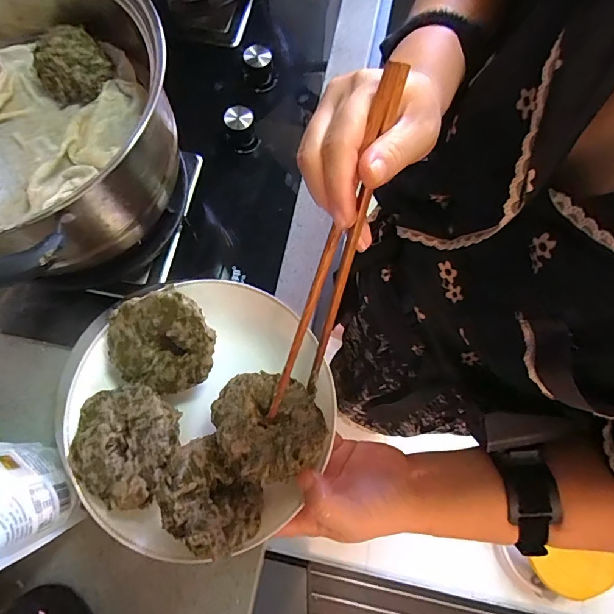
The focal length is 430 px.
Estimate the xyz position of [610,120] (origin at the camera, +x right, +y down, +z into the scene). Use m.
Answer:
(0.151, -0.093, 0.213)

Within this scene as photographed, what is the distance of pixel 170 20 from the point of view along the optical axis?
2.064ft

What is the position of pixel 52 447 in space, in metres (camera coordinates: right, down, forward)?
(-0.284, 0.157, 0.478)

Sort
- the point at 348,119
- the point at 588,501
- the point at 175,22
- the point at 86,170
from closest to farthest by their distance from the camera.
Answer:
the point at 348,119
the point at 588,501
the point at 86,170
the point at 175,22

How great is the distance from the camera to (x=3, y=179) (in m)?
0.42

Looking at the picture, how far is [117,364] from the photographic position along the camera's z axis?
1.094 feet

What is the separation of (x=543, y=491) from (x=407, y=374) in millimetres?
162

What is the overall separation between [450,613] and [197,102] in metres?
1.39

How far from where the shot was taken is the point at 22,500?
14.56 inches

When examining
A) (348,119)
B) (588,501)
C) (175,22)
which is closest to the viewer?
(348,119)

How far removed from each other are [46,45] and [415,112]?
1.264ft

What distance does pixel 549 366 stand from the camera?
0.27 meters

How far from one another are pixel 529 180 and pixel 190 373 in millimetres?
262

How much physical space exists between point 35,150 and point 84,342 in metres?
0.20

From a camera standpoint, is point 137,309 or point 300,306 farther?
point 300,306

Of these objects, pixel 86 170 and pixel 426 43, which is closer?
pixel 426 43

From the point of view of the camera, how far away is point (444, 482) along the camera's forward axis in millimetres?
324

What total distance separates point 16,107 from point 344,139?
39.7 cm

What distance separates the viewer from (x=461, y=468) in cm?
33.7

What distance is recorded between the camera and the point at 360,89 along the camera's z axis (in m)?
0.23

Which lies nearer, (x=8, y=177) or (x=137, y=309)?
(x=137, y=309)

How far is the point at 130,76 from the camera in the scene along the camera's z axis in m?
0.44

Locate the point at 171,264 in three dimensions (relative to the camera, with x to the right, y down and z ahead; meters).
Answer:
(-0.171, -0.054, 0.539)
